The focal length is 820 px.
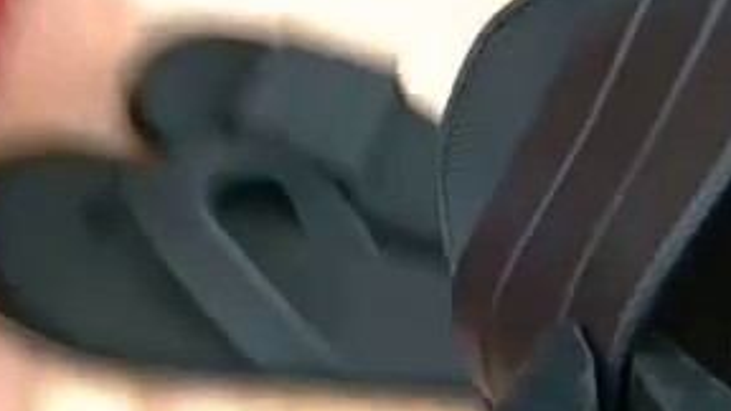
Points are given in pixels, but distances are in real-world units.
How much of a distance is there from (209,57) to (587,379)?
1.420 feet

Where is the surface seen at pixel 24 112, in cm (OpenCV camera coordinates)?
(-16.8, -4.7, 45.9)

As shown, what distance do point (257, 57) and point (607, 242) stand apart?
1.290 ft

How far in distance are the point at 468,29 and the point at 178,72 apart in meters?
0.224

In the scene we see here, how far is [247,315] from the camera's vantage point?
40.5 cm

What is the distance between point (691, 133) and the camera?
10.7cm

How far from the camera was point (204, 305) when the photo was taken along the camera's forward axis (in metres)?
0.405

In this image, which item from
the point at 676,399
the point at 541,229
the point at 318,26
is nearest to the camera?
the point at 676,399

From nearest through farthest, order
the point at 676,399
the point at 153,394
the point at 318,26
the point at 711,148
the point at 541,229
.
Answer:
the point at 676,399, the point at 711,148, the point at 541,229, the point at 153,394, the point at 318,26

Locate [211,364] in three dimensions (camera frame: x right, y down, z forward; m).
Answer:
(-0.070, 0.076, 0.413)

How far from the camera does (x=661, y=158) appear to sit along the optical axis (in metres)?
0.109

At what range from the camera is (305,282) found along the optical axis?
0.446 m

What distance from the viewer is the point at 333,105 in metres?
0.470

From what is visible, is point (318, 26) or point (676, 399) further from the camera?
point (318, 26)

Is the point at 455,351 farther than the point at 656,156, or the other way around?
the point at 455,351

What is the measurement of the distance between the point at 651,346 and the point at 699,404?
0.017 m

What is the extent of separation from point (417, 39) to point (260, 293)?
0.252 m

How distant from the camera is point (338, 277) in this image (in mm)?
454

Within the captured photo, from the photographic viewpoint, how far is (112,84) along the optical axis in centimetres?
48.3

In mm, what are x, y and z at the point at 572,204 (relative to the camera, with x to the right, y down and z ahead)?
(31, 0, 120)

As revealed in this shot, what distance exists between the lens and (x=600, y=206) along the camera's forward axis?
115 millimetres

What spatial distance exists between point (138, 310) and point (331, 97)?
5.94 inches

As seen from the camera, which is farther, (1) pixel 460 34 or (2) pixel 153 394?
(1) pixel 460 34
